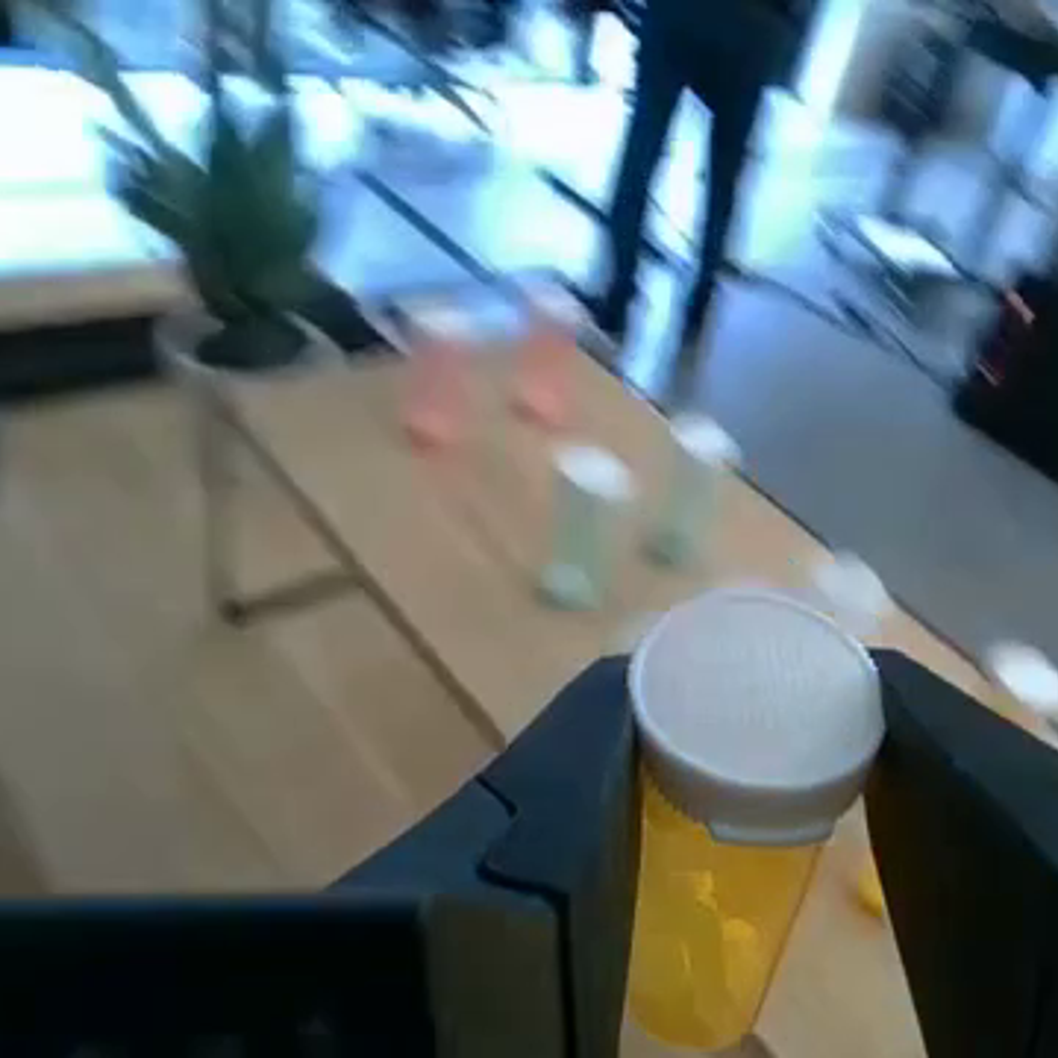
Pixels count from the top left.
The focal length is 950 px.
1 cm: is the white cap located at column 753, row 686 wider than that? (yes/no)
Yes.
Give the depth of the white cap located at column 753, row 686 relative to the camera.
About 9.7 cm.
